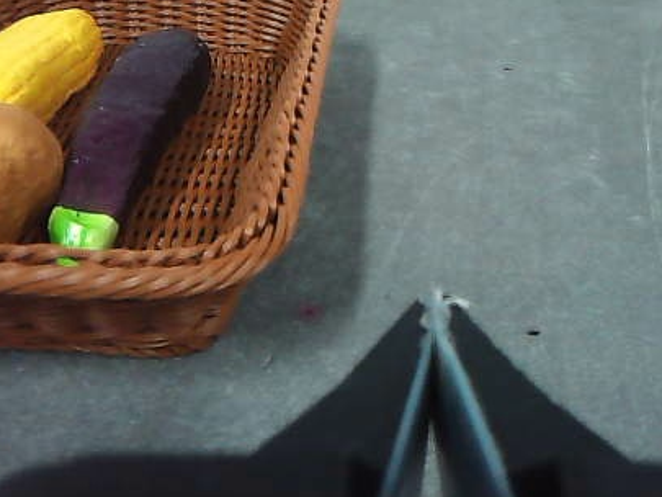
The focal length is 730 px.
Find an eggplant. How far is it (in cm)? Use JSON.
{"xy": [156, 85], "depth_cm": 33.3}
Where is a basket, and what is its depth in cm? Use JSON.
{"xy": [218, 210], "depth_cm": 33.2}
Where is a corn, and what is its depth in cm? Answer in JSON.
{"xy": [43, 58], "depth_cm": 34.2}
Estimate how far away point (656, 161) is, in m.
0.41
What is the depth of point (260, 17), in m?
0.44
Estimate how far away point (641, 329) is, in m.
0.30
